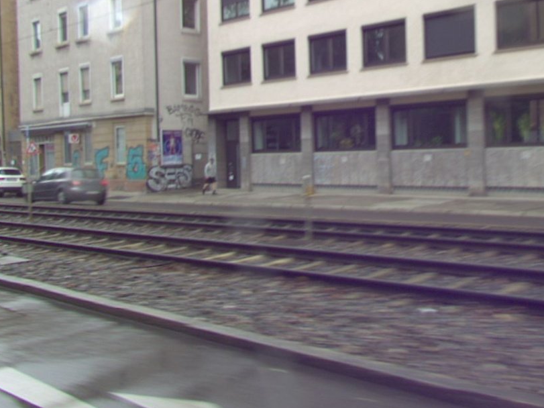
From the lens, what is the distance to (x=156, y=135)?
34829 mm

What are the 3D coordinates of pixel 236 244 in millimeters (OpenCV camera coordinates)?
(-562, 656, 11451)

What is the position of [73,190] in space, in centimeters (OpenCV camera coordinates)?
(-724, -52, 2594)

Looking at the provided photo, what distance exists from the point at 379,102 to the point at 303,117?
423 cm

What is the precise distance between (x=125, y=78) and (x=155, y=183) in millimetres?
5535

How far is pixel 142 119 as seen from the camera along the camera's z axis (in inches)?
1359

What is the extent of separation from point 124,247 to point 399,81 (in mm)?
14954

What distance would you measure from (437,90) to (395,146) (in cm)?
289

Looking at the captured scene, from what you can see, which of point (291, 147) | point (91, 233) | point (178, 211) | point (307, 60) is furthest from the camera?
point (291, 147)

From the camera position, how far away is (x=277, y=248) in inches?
424

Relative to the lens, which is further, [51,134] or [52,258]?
[51,134]

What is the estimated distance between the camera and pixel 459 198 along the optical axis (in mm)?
21253

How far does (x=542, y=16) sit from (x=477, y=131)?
6390mm

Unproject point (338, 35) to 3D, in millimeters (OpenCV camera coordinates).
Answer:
(2737, -6726, 27034)

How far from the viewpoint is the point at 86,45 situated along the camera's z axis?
3819 centimetres

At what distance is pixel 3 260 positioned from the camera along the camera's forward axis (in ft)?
33.6

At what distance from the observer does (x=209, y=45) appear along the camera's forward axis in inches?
1307

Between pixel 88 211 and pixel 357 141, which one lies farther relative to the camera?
pixel 357 141

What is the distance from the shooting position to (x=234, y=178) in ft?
109

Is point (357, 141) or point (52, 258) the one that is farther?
point (357, 141)

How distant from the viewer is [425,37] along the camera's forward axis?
77.3 ft

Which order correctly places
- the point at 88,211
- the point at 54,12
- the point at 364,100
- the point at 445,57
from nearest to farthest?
the point at 88,211 → the point at 445,57 → the point at 364,100 → the point at 54,12

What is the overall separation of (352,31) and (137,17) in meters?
12.9
